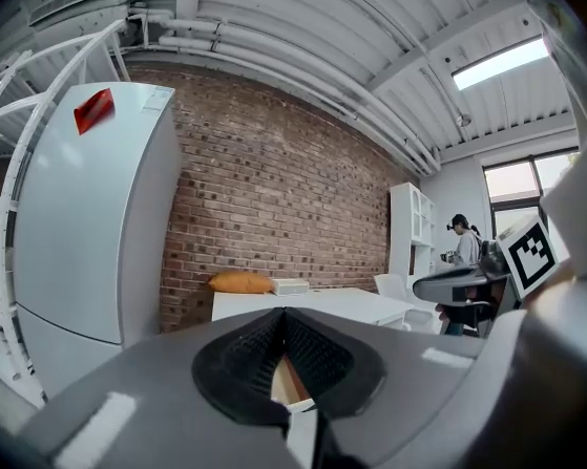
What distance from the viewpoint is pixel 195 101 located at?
92.0 centimetres

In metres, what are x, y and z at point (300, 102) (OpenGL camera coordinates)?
(0.089, 1.405, -1.403)

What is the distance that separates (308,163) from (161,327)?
5.645 feet

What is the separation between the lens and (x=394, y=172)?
2.149 m

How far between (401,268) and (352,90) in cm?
200.9

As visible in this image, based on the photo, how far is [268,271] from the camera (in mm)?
1142

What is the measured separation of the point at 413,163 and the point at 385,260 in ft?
6.004

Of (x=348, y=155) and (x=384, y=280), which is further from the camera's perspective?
(x=348, y=155)

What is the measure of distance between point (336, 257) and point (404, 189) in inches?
50.19

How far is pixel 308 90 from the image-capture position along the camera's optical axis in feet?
4.086

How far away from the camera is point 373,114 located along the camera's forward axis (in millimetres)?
1484

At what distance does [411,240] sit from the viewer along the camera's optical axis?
1.586 m

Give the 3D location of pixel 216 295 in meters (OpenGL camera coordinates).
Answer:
(-0.415, -0.334, -0.784)

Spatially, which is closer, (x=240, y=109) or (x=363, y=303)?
(x=363, y=303)

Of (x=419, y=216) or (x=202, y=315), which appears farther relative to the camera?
(x=419, y=216)

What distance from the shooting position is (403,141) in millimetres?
1812

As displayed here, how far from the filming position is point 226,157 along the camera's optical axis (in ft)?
3.387
